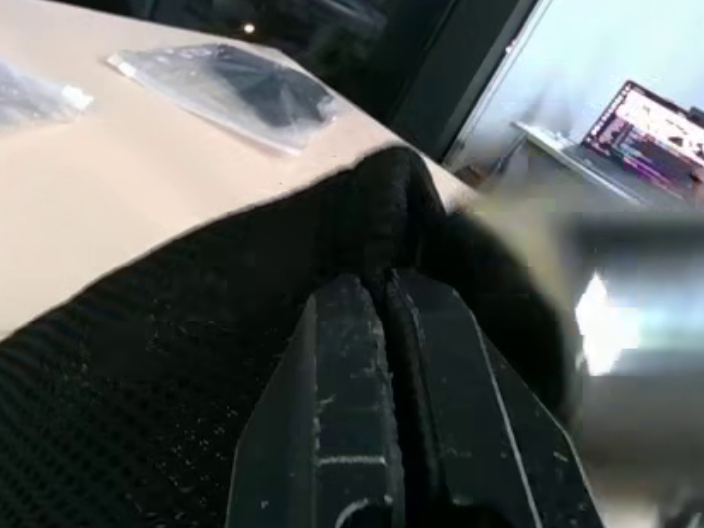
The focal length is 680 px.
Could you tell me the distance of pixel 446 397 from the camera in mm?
66

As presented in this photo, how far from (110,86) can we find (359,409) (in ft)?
1.680

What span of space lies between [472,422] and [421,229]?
0.049 meters

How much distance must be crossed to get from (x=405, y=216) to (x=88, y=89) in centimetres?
44.7

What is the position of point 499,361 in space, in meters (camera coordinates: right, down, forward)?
(0.016, 0.010, 0.073)

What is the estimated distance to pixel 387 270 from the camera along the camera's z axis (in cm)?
9.2

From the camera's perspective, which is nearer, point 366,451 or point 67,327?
point 366,451

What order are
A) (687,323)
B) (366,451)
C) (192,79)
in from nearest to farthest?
(366,451)
(687,323)
(192,79)

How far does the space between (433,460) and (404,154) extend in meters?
0.072

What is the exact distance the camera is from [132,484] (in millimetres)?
103

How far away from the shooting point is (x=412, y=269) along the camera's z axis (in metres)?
0.099

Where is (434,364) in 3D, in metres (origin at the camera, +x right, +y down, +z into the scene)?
(0.008, 0.010, 0.070)

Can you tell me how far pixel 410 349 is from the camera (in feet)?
0.237

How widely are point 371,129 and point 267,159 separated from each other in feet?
0.895

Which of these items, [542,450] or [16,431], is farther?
[16,431]

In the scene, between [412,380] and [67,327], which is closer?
[412,380]

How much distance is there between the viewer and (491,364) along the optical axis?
0.072 m

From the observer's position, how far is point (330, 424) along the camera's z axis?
0.202ft

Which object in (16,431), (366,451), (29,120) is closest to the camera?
(366,451)

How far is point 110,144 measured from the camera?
0.428m

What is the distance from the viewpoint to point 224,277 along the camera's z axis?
122mm

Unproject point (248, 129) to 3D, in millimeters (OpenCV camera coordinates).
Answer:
(-89, -116, 574)
